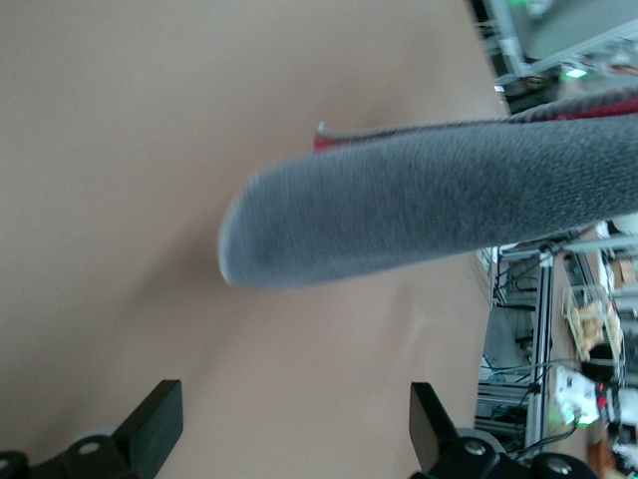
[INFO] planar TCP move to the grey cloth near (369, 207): right by 3.8 cm, up by 7.8 cm
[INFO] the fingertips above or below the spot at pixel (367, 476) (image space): above
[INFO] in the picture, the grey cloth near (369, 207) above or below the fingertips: above
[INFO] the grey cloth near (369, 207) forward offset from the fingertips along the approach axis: 6.7 cm
